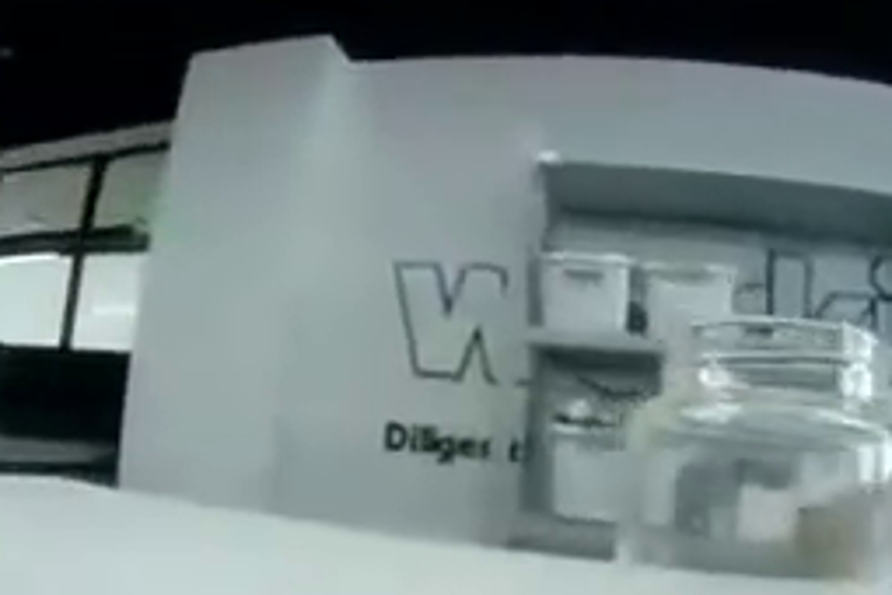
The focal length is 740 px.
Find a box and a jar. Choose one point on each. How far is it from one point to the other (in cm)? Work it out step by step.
Box: at (578, 285), depth ~ 218.0 cm
Jar: at (774, 460), depth ~ 14.3 cm
Gap in the image plane ~ 50.0 cm
Depth gap = 218.0 - 14.3 = 203.7 cm
Straight-line distance = sqrt(gap in the image plane**2 + depth gap**2) = sqrt(50.0**2 + 203.7**2) = 209.7 cm
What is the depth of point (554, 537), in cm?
208.1
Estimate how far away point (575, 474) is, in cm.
213.9
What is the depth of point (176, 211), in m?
2.920
